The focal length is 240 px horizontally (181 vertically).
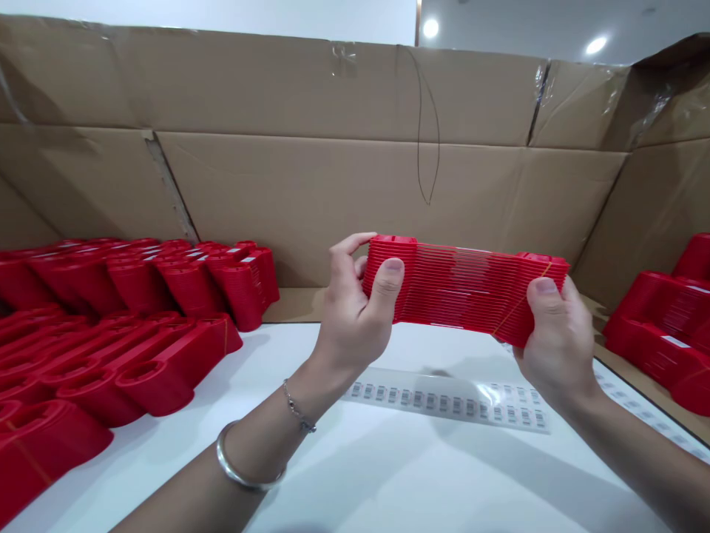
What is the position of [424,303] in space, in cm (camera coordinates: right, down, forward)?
(5.4, 3.8, 17.9)

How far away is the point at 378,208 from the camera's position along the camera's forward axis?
509mm

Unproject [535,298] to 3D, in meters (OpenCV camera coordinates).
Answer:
(0.118, 0.028, 0.137)

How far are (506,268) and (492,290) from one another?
0.081 ft

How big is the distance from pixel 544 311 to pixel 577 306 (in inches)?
1.60

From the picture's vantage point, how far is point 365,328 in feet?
0.514

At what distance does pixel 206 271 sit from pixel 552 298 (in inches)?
19.18

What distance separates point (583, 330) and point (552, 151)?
21.62 inches

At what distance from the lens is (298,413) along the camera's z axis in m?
0.161

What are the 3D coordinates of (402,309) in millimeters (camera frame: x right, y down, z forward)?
(37, 45, 184)

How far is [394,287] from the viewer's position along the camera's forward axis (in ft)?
0.514

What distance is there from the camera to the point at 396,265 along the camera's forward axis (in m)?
0.161

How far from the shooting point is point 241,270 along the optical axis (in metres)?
0.439

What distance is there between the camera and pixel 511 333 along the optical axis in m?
0.164

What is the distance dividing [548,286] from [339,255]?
14.4cm

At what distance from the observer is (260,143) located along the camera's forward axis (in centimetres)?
49.1

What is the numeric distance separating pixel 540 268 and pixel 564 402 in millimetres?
120

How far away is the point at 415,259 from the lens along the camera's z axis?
0.173 m
